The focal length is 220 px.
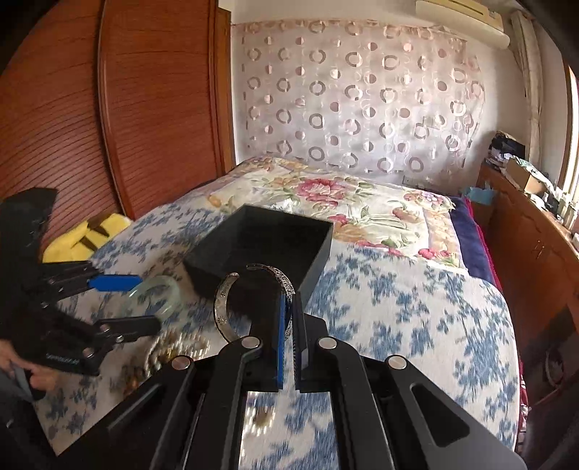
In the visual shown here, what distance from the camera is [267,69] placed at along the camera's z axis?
1.62 metres

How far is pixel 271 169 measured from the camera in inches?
51.94

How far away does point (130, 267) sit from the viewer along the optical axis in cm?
28.1

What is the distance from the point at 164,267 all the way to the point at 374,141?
1949 millimetres

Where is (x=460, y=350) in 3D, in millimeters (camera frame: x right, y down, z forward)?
(187, 117, 167)

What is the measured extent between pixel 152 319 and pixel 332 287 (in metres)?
0.19

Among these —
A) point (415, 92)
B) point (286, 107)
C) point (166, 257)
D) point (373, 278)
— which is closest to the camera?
point (373, 278)

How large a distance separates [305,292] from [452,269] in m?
0.71

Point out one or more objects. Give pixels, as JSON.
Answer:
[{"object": "yellow cushion", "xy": [87, 235]}, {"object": "open black box", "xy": [320, 260]}, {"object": "silver open cuff", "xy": [221, 300]}]

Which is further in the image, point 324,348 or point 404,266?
point 404,266

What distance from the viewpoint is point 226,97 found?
180.1 cm

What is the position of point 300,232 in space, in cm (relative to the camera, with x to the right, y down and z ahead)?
(1.5, -1.5, 27.9)

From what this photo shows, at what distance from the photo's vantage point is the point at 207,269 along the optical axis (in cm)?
19.9

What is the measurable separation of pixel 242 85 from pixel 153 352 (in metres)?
2.37

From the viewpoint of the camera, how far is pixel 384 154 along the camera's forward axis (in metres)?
1.75

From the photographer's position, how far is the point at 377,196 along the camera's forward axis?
3.617ft

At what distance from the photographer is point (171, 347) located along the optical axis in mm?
177

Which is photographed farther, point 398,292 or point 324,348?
point 398,292
